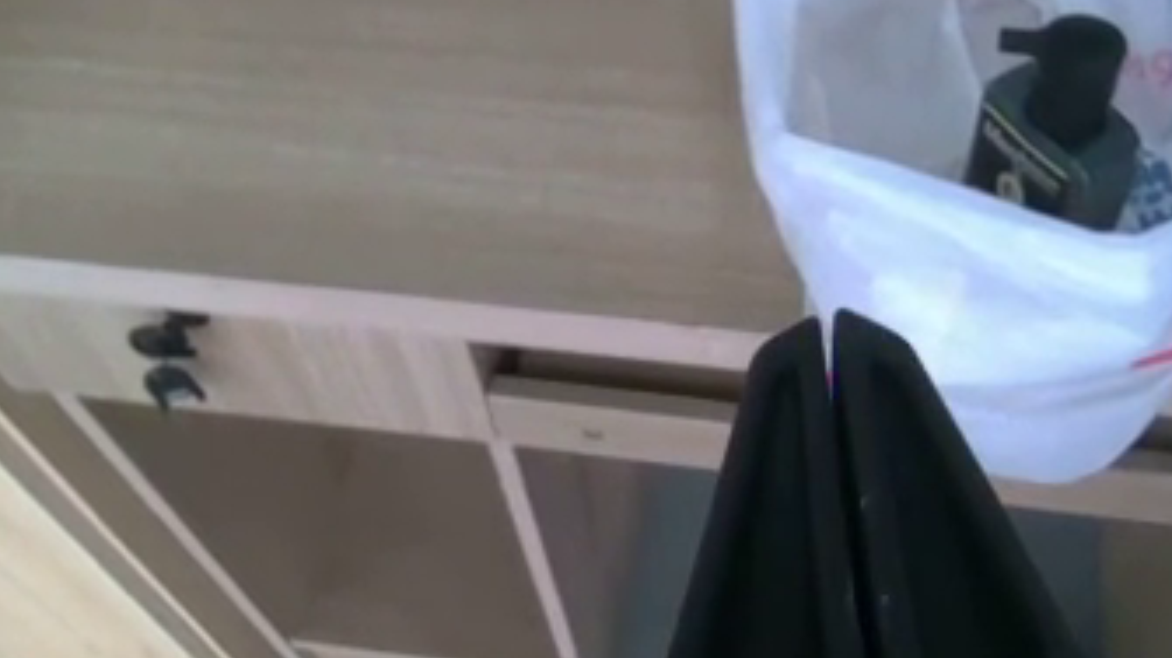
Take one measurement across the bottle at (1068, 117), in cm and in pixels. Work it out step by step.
Actual span ~ 6.1 cm
Opposite edges: (984, 96), (1136, 134)
Span in the image = sqrt((1136 - 984)**2 + (134 - 96)**2) = 157 px
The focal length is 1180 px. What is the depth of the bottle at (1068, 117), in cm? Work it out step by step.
Distance from the camera = focal length * actual span / span in the image = 1180 * 6.1 / 157 = 45.8 cm
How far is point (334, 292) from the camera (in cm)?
53.4
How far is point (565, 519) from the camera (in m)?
0.858
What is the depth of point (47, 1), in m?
0.650
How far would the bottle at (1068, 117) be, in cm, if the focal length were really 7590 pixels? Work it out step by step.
Distance from the camera = focal length * actual span / span in the image = 7590 * 6.1 / 157 = 294.9 cm
